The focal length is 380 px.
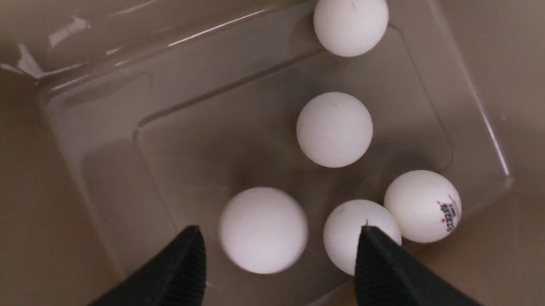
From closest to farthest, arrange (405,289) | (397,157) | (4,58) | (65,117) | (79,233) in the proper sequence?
(405,289) → (4,58) → (79,233) → (65,117) → (397,157)

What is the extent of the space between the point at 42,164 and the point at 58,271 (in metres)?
0.054

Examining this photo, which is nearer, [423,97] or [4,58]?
[4,58]

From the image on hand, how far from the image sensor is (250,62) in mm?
228

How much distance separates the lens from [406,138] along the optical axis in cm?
24.9

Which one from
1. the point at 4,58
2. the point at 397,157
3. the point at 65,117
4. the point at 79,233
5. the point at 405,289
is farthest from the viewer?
the point at 397,157

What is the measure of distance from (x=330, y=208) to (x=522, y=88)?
0.133 metres

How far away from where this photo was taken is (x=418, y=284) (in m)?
0.081

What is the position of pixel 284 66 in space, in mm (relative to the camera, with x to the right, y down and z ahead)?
(6, -55, 233)

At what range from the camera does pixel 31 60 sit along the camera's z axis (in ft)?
0.545

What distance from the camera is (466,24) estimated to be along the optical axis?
23.9cm

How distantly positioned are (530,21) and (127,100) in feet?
0.731

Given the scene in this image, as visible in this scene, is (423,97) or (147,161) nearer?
(147,161)

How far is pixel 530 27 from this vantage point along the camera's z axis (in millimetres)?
211

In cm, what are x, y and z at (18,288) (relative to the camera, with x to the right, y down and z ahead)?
(-8.1, 4.1, 12.1)

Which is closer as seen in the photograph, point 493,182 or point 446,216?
point 446,216

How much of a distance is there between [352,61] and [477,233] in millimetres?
130

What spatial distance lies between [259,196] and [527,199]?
174mm

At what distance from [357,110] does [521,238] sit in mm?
117

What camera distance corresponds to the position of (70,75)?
19.2 cm

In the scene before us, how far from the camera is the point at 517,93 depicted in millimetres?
231

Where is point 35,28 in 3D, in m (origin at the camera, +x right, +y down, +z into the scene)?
(-0.094, -0.051, 0.152)

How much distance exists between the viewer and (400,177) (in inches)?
8.91
